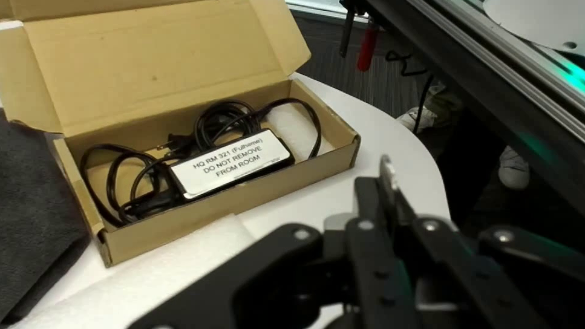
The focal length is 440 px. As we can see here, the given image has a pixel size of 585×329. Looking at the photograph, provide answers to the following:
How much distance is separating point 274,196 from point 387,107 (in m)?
1.648

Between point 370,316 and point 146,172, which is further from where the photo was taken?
point 146,172

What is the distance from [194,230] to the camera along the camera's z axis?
385 mm

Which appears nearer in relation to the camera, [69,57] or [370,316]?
[370,316]

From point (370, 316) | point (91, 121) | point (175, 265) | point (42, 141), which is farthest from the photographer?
point (91, 121)

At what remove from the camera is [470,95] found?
0.448 m

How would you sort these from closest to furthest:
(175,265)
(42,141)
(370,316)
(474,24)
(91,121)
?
1. (370,316)
2. (175,265)
3. (42,141)
4. (91,121)
5. (474,24)

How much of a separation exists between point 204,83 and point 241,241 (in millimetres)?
189

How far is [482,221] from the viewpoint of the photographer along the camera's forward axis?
1500 mm

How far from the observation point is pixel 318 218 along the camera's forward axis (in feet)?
1.391

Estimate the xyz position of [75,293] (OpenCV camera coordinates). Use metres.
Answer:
(-0.159, 0.095, 0.328)

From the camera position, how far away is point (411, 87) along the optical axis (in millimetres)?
2111

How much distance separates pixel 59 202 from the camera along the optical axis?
35.9 cm

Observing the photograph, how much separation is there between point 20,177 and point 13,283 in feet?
0.296

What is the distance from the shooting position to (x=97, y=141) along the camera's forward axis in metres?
0.420

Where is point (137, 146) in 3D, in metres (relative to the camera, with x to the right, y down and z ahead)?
(-0.157, -0.019, 0.447)

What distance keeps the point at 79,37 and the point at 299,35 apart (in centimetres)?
24.4

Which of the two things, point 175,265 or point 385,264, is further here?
point 175,265

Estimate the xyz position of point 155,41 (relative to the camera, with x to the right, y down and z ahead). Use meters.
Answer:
(-0.146, -0.131, 0.470)

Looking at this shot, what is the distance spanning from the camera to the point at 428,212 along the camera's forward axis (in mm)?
448

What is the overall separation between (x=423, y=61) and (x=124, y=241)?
14.55 inches

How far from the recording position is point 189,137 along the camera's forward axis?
45.4cm

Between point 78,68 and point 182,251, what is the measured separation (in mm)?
212
